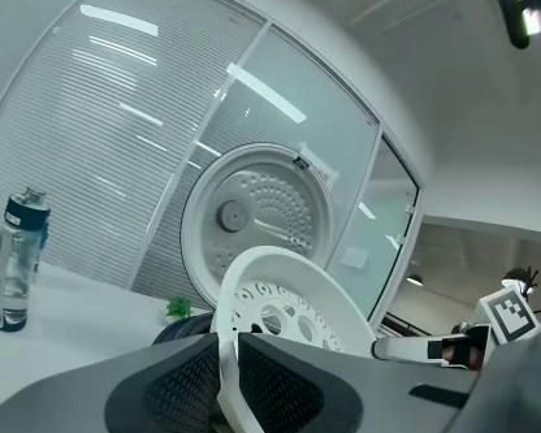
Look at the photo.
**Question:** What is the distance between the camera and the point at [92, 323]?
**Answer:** About 11.4 inches.

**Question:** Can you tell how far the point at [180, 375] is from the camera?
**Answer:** About 2.3 inches.

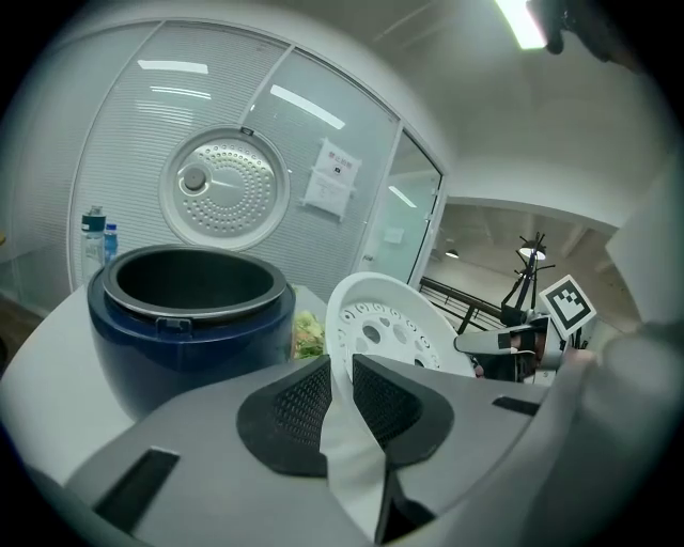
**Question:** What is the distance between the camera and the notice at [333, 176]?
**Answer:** About 40.2 inches.

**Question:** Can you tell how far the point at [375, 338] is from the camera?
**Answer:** About 6.6 inches.

